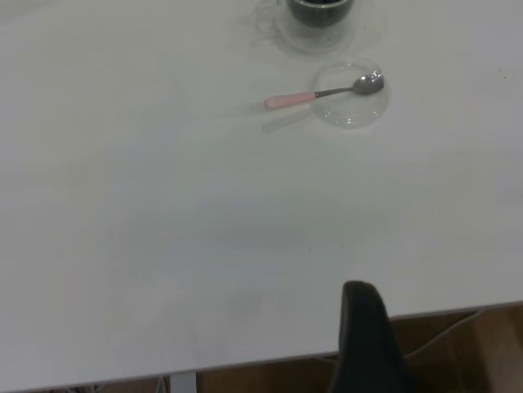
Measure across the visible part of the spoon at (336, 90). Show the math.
Actual size ≈ 13.3 cm
Endpoints: (267, 107), (383, 80)
Apparent size = √((383 − 267)² + (107 − 80)²) = 119 px
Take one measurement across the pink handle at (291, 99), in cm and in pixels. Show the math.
Actual size ≈ 5.6 cm
Endpoints: (265, 103), (315, 97)
Apparent size = √((315 − 265)² + (103 − 97)²) = 50 px
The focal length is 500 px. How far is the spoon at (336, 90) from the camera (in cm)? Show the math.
Depth = focal length × actual size ÷ apparent size = 500 × 13.3 ÷ 119 = 55.9 cm
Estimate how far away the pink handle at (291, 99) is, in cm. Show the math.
Depth = focal length × actual size ÷ apparent size = 500 × 5.6 ÷ 50 = 56.0 cm
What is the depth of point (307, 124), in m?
0.545
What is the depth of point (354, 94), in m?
0.558
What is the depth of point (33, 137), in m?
0.546
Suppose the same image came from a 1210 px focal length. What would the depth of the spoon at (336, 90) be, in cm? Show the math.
Depth = focal length × actual size ÷ apparent size = 1210 × 13.3 ÷ 119 = 135.2 cm
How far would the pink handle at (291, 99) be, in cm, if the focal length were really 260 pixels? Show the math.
Depth = focal length × actual size ÷ apparent size = 260 × 5.6 ÷ 50 = 29.1 cm
